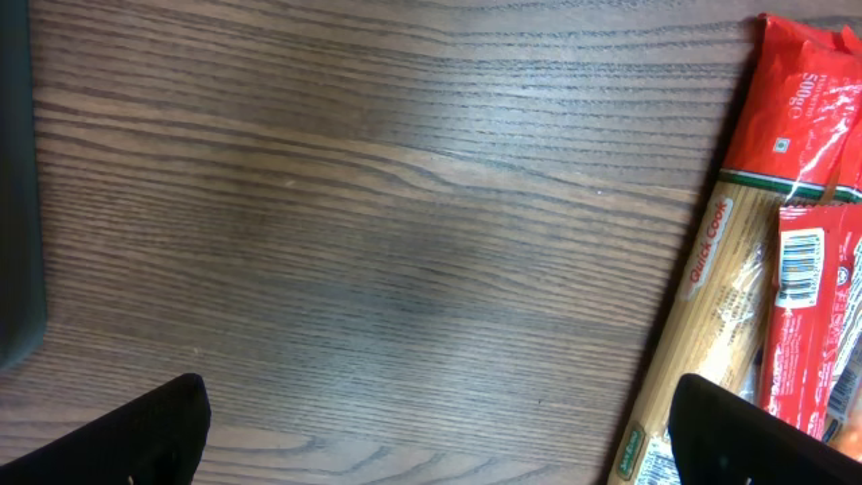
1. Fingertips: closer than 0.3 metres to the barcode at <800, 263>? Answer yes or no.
yes
